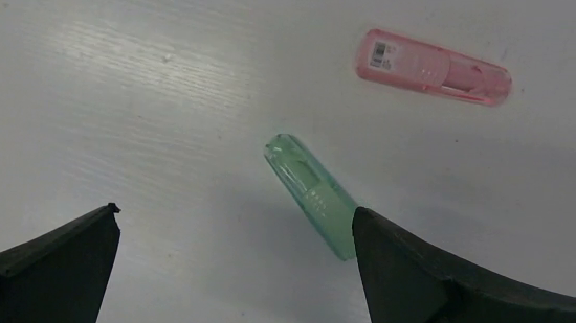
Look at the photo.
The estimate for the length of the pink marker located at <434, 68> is 9 cm.
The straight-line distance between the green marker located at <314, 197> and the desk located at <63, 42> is 18 cm.
